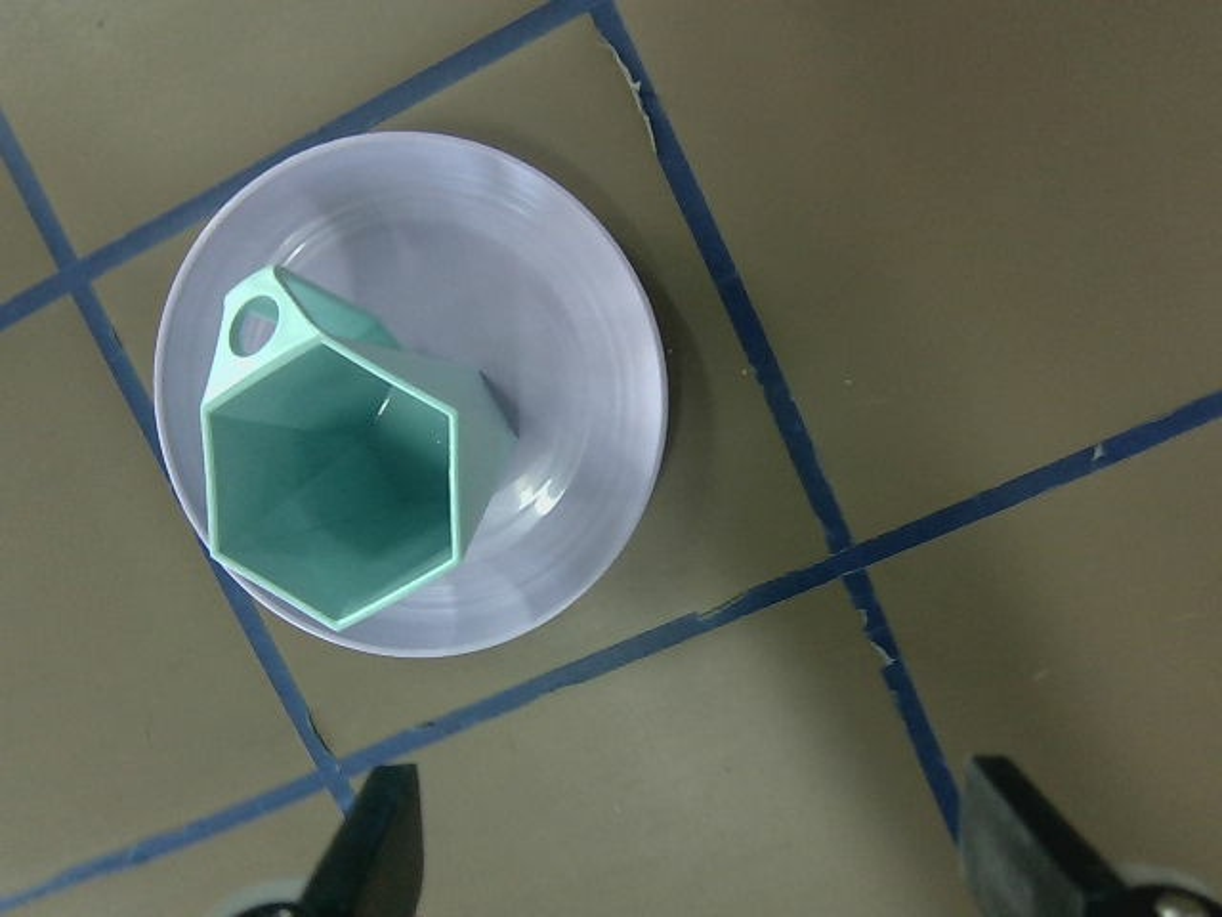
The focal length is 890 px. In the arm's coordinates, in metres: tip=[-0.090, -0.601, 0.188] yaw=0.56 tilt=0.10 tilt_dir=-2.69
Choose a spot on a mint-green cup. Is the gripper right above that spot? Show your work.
Mint-green cup: pixel (358, 449)
Where the gripper would land: (698, 552)
Gap right in the image ≈ -0.132 m
Gap up in the image ≈ 0.045 m
Image right, in the arm's axes = (cos(yaw), sin(yaw)) = (cos(0.56), sin(0.56)) = (0.847, 0.531)
Image up, in the arm's axes = (-sin(yaw), cos(yaw)) = (-0.531, 0.847)
Move = gap right × image right + gap up × image up = -0.132 × (0.847, 0.531) + 0.045 × (-0.531, 0.847) = (-0.136, -0.032) m
Goal = tip + move = (-0.090, -0.601) + (-0.136, -0.032) = (-0.226, -0.633) m
Distance to move = √((-0.136)² + (-0.032)²) = 0.140 m
Lined up (within 0.02 m)? 0.140 ≥ 0.02, so no
